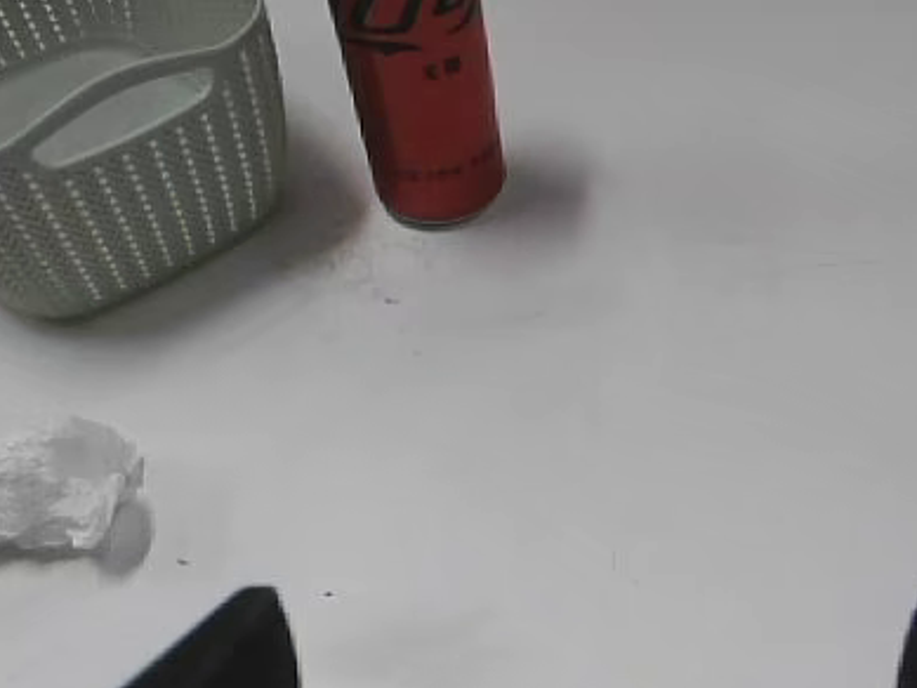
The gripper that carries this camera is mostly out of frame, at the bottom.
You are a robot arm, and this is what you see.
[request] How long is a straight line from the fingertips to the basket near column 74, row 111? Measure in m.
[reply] 0.34 meters.
